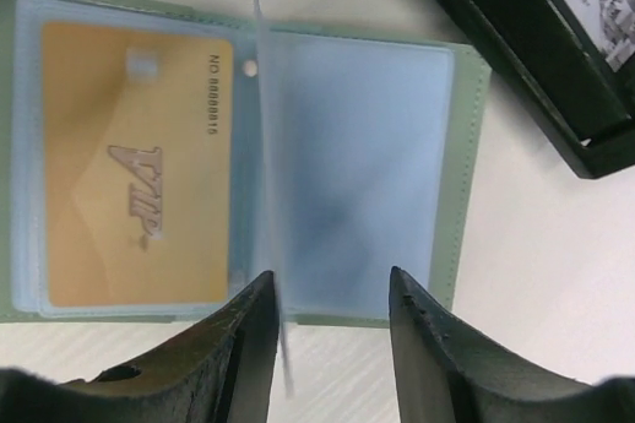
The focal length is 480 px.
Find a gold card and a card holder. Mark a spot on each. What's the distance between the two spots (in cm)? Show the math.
Gold card: pixel (139, 101), depth ≈ 14.9 cm
Card holder: pixel (345, 171), depth ≈ 17.1 cm
Offset across the image ≈ 6.7 cm
Depth offset = 17.1 − 14.9 = 2.2 cm
Straight-line distance = √(offset across the image² + depth offset²) = √(6.7² + 2.2²) = 7.1 cm
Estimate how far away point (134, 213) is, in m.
0.15
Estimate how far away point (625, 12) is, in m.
0.19
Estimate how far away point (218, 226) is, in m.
0.16
